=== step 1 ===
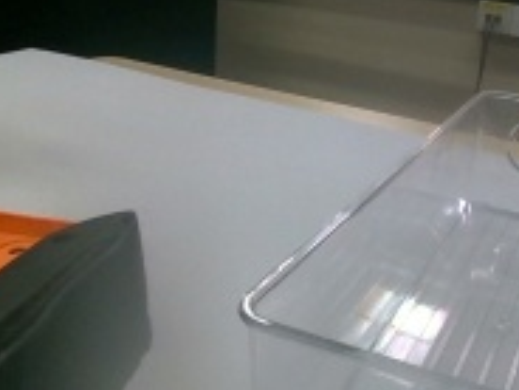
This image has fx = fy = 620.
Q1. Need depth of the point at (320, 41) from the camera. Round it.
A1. 67 inches.

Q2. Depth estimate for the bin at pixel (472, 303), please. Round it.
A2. 11 inches.

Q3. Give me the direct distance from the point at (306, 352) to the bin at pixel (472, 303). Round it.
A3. 6 inches.

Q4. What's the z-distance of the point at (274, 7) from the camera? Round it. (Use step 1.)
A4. 69 inches.

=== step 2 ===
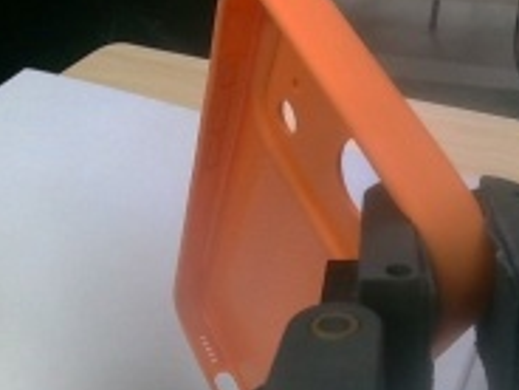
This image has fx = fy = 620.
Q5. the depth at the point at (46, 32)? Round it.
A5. 61 inches.

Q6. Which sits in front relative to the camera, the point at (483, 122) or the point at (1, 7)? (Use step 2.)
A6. The point at (483, 122).

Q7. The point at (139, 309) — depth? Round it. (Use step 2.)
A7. 16 inches.

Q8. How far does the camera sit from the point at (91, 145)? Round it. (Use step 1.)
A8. 18 inches.

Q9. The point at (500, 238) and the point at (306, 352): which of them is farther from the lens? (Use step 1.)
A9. The point at (500, 238).

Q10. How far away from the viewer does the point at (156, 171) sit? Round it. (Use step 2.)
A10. 20 inches.

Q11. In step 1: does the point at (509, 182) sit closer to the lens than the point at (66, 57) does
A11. Yes.

